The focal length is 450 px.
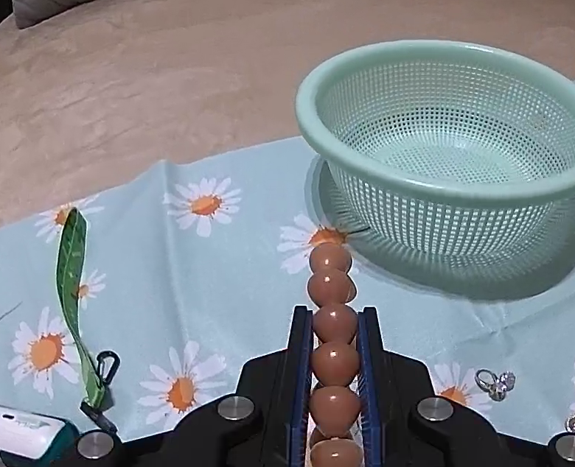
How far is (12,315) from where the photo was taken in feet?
0.930

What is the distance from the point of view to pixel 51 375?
9.67 inches

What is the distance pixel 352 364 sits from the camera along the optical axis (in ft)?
0.353

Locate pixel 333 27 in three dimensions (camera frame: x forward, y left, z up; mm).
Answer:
(592, -61, 289)

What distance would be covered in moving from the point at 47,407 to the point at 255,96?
0.346 meters

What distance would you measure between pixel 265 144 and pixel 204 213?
9.0 cm

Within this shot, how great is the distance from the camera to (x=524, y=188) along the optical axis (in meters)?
0.199

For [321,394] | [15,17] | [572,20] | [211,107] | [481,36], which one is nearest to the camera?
[321,394]

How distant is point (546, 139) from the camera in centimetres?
30.8

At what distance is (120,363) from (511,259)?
249 mm

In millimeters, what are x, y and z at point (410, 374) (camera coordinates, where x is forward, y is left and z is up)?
(93, -26, -31)

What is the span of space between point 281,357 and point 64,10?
1.338m

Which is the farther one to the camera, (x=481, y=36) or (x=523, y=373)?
(x=481, y=36)

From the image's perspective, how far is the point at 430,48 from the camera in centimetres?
34.3

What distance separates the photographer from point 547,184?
0.200 m

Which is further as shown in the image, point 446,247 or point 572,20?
point 572,20

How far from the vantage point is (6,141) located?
495mm
